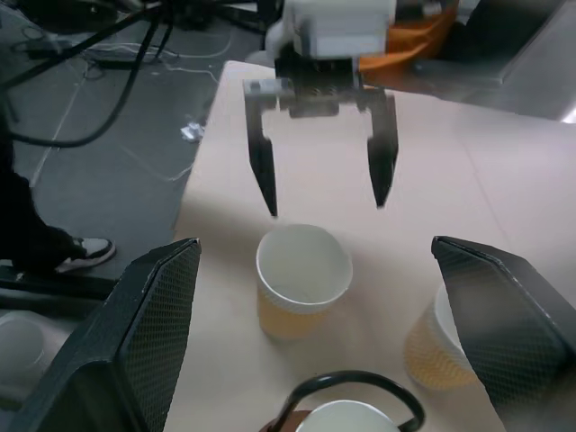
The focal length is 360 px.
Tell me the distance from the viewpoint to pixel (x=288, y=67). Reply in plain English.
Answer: Somewhere near 21.8cm.
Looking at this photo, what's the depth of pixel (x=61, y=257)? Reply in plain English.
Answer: About 111.4cm from the camera.
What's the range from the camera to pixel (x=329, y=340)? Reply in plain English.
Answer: Looks like 31.4cm.
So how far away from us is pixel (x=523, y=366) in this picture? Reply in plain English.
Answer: Pixel (x=523, y=366) sits about 6.6cm away.
